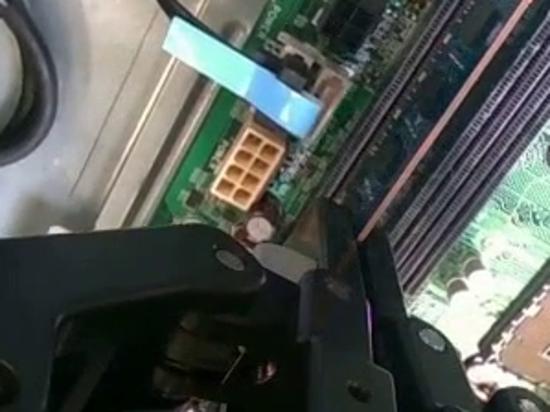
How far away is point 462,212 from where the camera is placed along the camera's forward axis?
176 millimetres

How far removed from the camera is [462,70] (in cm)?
16.1

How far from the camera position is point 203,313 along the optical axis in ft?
0.34

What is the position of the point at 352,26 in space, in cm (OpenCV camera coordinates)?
(1.7, -3.8, 15.7)

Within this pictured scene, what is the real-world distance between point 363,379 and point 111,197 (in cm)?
11.9

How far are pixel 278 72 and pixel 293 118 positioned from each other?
1.2cm

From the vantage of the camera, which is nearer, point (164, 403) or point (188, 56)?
point (164, 403)

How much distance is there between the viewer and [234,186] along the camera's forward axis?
16.9 cm

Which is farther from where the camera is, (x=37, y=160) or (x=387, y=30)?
(x=37, y=160)

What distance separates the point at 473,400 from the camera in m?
0.11

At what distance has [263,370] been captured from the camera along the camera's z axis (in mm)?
108

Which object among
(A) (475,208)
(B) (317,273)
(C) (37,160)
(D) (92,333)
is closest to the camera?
(D) (92,333)

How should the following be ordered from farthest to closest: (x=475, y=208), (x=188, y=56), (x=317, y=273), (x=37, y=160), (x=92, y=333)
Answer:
1. (x=37, y=160)
2. (x=475, y=208)
3. (x=188, y=56)
4. (x=317, y=273)
5. (x=92, y=333)

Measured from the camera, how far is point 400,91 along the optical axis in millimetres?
164

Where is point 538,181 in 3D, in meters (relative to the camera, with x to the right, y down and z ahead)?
(0.065, -0.006, 0.177)

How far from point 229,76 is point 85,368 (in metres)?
0.08

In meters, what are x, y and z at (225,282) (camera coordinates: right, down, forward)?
(-0.007, 0.011, 0.106)

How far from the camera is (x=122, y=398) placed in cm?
10.2

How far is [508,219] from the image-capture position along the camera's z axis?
182 millimetres

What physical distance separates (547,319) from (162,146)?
0.368 ft

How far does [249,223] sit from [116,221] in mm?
45

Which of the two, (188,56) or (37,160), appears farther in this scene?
(37,160)
